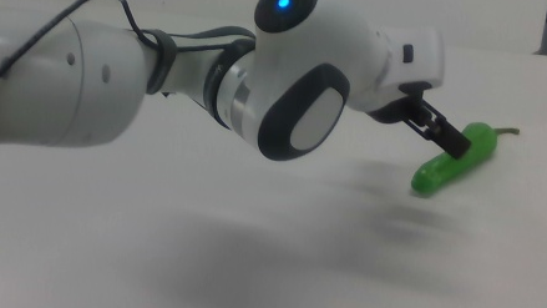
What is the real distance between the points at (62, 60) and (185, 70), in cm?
23.5
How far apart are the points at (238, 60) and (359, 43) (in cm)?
12.3
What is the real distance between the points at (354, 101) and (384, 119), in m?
0.068
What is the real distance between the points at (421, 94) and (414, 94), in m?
0.016
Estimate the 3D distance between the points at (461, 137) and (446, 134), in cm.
2.5
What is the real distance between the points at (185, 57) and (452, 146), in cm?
33.5
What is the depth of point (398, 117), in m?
0.849
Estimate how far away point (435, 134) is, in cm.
84.0
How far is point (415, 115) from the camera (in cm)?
85.4
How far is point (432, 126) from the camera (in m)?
0.845
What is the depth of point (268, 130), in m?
0.728
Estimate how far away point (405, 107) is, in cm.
84.0
